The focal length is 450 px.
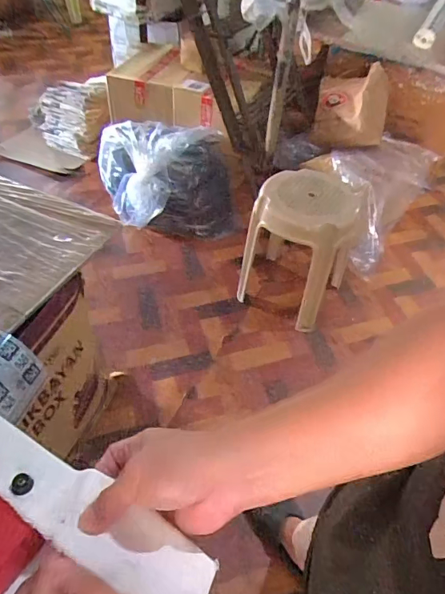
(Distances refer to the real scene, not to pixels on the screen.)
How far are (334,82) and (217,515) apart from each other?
1.968 metres

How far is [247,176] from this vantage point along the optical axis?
193.6 centimetres

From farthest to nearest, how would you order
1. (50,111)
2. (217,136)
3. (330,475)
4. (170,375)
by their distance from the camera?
(50,111) > (217,136) > (170,375) > (330,475)

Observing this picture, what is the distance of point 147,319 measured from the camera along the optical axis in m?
1.606

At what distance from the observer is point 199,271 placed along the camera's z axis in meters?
1.789

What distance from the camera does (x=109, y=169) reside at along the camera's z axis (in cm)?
172.4

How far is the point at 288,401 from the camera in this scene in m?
0.340

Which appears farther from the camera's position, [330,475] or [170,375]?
[170,375]

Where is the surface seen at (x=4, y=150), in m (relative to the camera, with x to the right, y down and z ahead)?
(-1.185, -0.798, 2.424)

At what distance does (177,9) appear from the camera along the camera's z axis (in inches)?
84.75

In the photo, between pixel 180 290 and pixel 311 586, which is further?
pixel 180 290

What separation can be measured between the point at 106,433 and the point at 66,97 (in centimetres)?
164.2

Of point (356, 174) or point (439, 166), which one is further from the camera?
point (439, 166)

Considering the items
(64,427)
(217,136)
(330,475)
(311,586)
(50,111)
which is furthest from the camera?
(50,111)

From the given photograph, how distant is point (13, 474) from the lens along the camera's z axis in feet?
1.081

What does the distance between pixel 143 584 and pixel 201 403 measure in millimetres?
1055

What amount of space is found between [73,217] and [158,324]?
56.9 centimetres

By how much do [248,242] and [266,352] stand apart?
37.5cm

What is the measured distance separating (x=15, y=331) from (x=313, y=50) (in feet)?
5.499

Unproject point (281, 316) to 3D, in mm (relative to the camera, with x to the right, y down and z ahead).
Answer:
(217, 72, 1645)

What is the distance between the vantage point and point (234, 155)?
6.157 feet

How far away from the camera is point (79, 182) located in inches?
82.68

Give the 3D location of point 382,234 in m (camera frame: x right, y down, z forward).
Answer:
(0.687, -0.270, 1.921)
